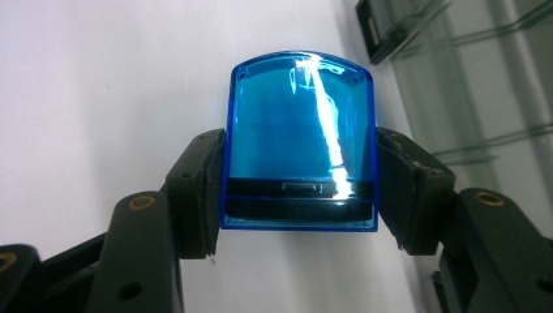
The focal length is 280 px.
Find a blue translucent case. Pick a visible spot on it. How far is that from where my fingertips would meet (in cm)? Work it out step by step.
Where the fingertips would meet: pixel (298, 172), depth ≈ 11.2 cm
Blue translucent case: pixel (300, 163), depth ≈ 8.8 cm
Ahead = object depth − fingertip depth = 8.8 − 11.2 = -2.4 cm
Right of the fingertips ≈ -0.1 cm
Down from the fingertips ≈ -0.4 cm
Total distance = √(ahead² + right² + down²) = √((-2.4)² + (-0.1)² + (-0.4)²) = 2.4 cm
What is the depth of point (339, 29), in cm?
12.8
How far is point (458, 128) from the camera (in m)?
0.124
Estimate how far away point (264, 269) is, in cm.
11.8
